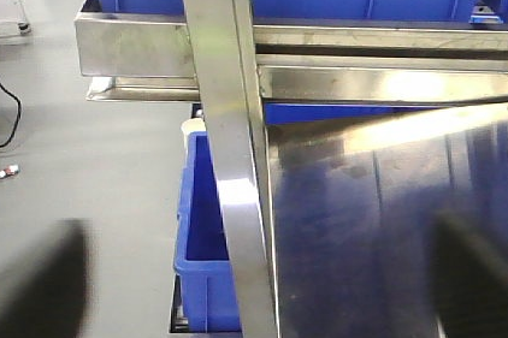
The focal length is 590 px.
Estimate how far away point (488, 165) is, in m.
0.56
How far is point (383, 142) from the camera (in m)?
0.60
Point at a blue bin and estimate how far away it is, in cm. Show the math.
Pixel: (201, 264)
Edges: (184, 169), (214, 331)
Span in the image = √((214 - 184)² + (331 - 169)²) = 165 px
Real span ≈ 29.0 cm
Depth = focal length × real span / span in the image = 590 × 29.0 / 165 = 103.7 cm
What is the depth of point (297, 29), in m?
0.65
